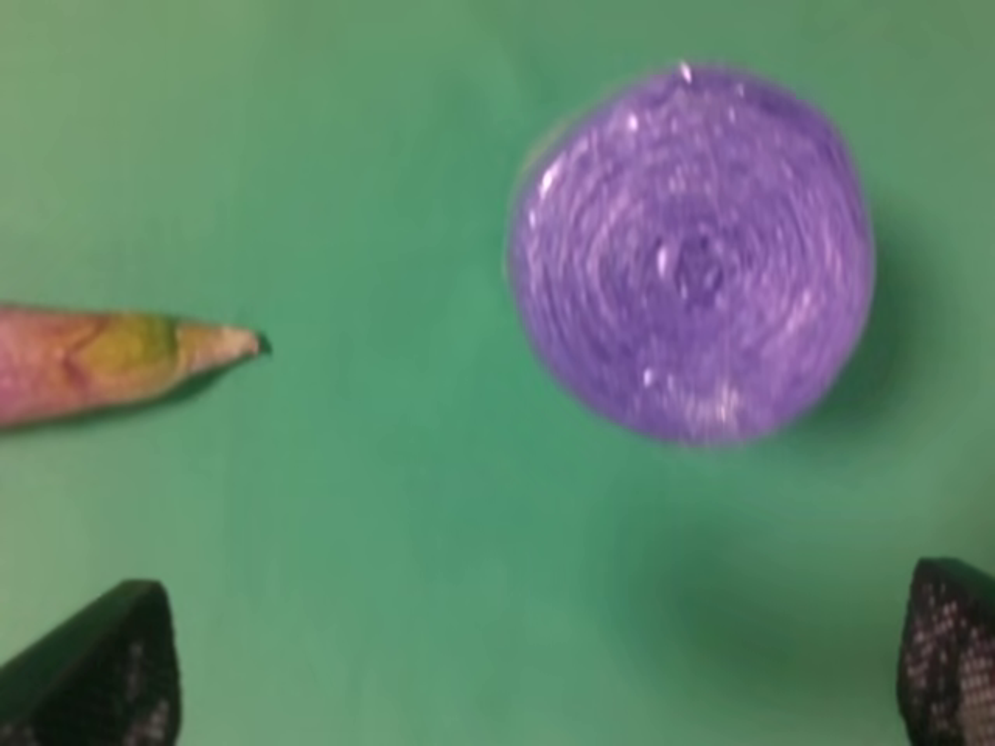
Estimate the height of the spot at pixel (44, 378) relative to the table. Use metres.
roughly 0.030 m

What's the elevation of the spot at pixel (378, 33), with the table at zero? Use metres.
roughly 0.000 m

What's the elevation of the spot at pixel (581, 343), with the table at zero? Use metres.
roughly 0.117 m

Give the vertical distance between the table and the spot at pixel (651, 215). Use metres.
roughly 0.118 m

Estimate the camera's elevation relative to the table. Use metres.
roughly 0.277 m

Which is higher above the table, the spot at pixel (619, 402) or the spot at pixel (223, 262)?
the spot at pixel (619, 402)

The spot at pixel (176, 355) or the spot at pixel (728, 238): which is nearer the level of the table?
the spot at pixel (176, 355)

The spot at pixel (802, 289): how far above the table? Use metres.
roughly 0.118 m

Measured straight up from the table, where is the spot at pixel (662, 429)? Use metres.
roughly 0.116 m

